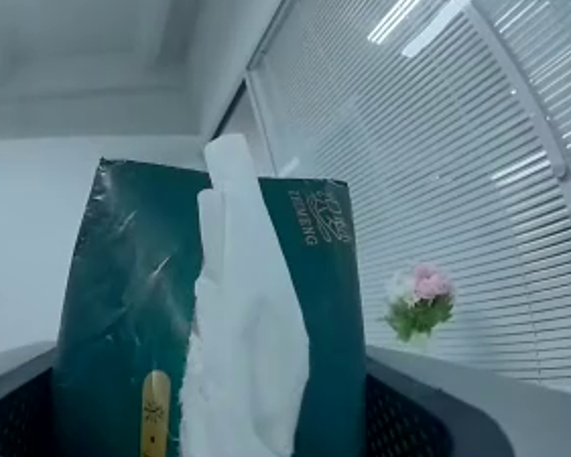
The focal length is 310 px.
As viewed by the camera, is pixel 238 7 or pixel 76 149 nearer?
pixel 238 7

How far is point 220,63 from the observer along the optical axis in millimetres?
1985

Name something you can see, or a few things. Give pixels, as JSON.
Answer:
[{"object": "green packet", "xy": [131, 362]}]

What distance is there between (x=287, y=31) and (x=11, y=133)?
2317 millimetres

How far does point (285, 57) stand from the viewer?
4.667ft

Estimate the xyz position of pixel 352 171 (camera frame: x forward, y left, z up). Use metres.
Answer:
(1.164, -0.256, 0.209)

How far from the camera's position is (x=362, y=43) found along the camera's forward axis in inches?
39.92

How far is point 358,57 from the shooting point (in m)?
1.042

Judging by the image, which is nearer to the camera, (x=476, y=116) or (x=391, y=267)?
(x=476, y=116)

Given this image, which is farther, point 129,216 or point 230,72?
point 230,72

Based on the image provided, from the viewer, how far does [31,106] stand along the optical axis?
1.911m

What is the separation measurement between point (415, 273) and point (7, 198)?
2.484 meters

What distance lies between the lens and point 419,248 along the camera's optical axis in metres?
0.953

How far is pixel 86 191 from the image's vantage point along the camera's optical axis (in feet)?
6.337

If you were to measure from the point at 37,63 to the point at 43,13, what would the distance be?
56.6cm

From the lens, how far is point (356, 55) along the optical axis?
104.9cm

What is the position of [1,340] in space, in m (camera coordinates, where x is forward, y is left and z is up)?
(1.471, 1.848, -0.841)

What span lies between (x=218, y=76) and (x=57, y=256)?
5.834ft
